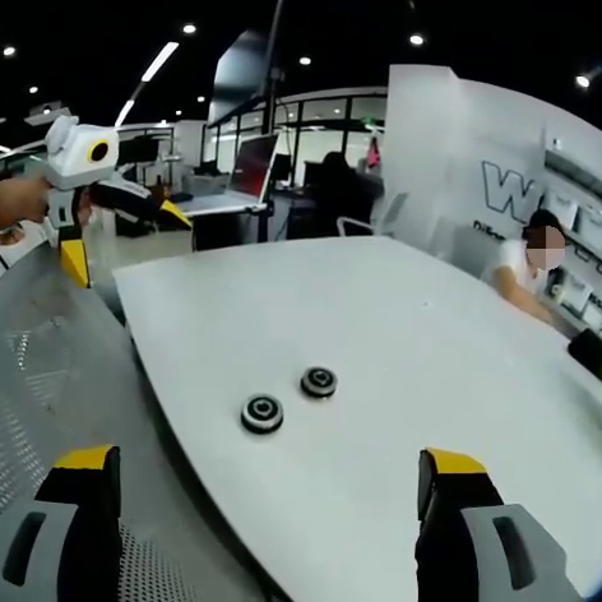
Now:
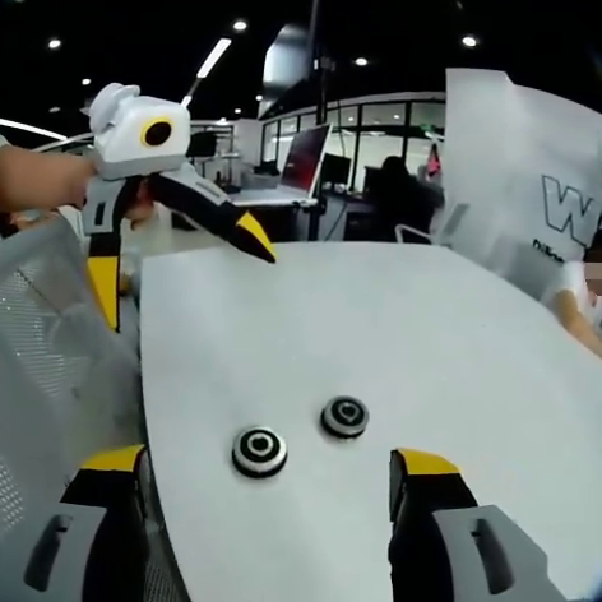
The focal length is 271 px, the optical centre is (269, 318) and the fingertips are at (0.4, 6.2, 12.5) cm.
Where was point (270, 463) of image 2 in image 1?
[272, 420]
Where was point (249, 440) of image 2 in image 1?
[254, 405]
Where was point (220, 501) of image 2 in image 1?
[240, 455]
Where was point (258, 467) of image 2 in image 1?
[263, 424]
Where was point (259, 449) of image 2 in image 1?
[262, 411]
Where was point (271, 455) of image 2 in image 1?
[271, 415]
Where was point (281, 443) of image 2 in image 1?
[278, 406]
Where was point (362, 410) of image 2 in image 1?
[332, 375]
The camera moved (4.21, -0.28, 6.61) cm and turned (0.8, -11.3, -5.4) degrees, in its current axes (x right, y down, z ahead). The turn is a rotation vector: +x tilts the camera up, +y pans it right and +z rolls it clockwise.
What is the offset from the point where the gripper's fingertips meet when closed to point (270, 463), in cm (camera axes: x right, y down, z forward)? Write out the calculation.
In image 1: (272, 420)
Lens distortion: large, but it mostly cancels out here
Without the rotation = (272, 420) rotated by (-0.8, 11.3, 5.4) degrees = (316, 429)
Parallax in x = 316 − 270 = 46 px
Pixels from centre = 316 − 269 = 47 px
Depth = (focal length × move right − pixels from centre × move ahead) / parallax = (271 × 4.21 − 47 × 6.61) / 46 = (1140.91 − 310.67) / 46 = 830.24 / 46 = 18.0 cm
Right of the camera ≈ 0.1 cm
Down from the camera ≈ 10.7 cm
Offset = (right, down, depth) − fingertips = (0.1, 10.7, 18.0) − (0.4, 6.2, 12.5) = (-0.3, 4.5, 5.5) cm
Is that point where the fingertips would close? no
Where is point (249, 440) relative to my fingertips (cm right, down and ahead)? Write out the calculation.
In image 1: (254, 405)
Lens distortion: small
Without the rotation = (254, 405) rotated by (-0.8, 11.3, 5.4) degrees = (299, 410)
Parallax in x = 299 − 249 = 50 px
Pixels from centre = 299 − 269 = 30 px
Depth = (focal length × move right − pixels from centre × move ahead) / parallax = (271 × 4.21 − 30 × 6.61) / 50 = (1140.91 − 198.3) / 50 = 942.61 / 50 = 18.9 cm
Right of the camera ≈ -1.5 cm
Down from the camera ≈ 9.2 cm
Offset = (right, down, depth) − fingertips = (-1.5, 9.2, 18.9) − (0.4, 6.2, 12.5) = (-1.9, 3.0, 6.4) cm
Is that point where the fingertips would close? no
